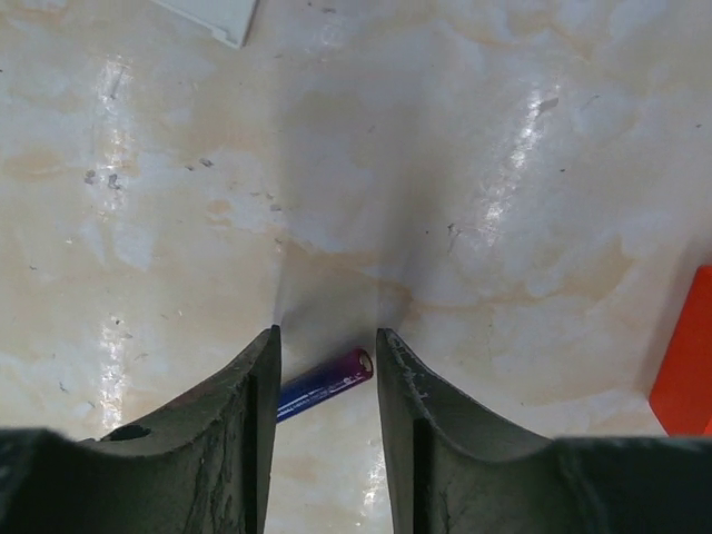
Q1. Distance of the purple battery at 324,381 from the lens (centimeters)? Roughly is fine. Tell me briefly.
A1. 16 cm, roughly.

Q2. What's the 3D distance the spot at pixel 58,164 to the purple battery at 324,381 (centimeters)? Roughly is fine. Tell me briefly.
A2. Looks like 10 cm.

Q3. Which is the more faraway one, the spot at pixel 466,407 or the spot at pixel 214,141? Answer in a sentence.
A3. The spot at pixel 214,141 is further away.

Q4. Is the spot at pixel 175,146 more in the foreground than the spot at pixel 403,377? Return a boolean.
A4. false

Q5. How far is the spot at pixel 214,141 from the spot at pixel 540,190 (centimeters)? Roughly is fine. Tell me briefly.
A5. Straight line: 9 cm.

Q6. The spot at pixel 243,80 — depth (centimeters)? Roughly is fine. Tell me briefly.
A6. Looks like 12 cm.

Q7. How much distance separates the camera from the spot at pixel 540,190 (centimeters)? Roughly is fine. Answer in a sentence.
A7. I'd estimate 13 cm.

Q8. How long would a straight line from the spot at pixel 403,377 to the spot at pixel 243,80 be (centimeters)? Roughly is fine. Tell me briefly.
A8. Straight line: 8 cm.

